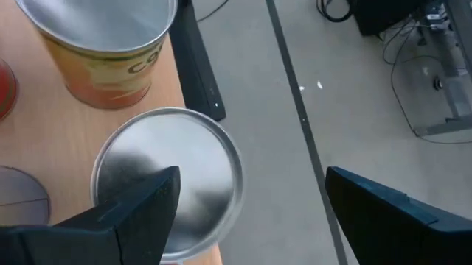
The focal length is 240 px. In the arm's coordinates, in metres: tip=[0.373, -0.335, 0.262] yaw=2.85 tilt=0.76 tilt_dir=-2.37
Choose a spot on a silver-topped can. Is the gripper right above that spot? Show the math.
Silver-topped can: at (187, 151)
Spot straight below the gripper: (236, 179)
Error right in the image ≈ -0.028 m
Error up in the image ≈ 0.013 m
Image right, in the arm's axes = (cos(yaw), sin(yaw)) = (cos(2.85), sin(2.85)) = (-0.958, 0.287)
Image up, in the arm's axes = (-sin(yaw), cos(yaw)) = (-0.287, -0.958)
Move = error right × image right + error up × image up = -0.028 × (-0.958, 0.287) + 0.013 × (-0.287, -0.958) = (0.023, -0.020) m
New position = tip + move = (0.373, -0.335) + (0.023, -0.020) = (0.396, -0.355) m
Distance to move = √(0.023² + (-0.020)²) = 0.030 m
Lined up (within 0.02 m)? 0.030 ≥ 0.02, so no
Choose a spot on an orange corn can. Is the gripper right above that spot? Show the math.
Orange corn can: at (104, 44)
Spot straight below the gripper: (236, 179)
Error right in the image ≈ -0.071 m
Error up in the image ≈ 0.058 m
Image right, in the arm's axes = (cos(yaw), sin(yaw)) = (cos(2.85), sin(2.85)) = (-0.958, 0.287)
Image up, in the arm's axes = (-sin(yaw), cos(yaw)) = (-0.287, -0.958)
Move = error right × image right + error up × image up = -0.071 × (-0.958, 0.287) + 0.058 × (-0.287, -0.958) = (0.051, -0.076) m
New position = tip + move = (0.373, -0.335) + (0.051, -0.076) = (0.424, -0.411) m
Distance to move = √(0.051² + (-0.076)²) = 0.092 m
Lined up (within 0.02 m)? 0.092 ≥ 0.02, so no
